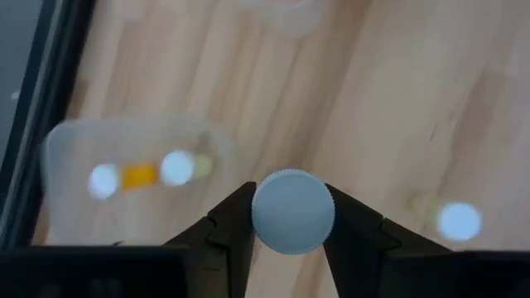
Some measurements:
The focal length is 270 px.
| fingertip-to-white cap at (293, 210) distance | 3 cm |
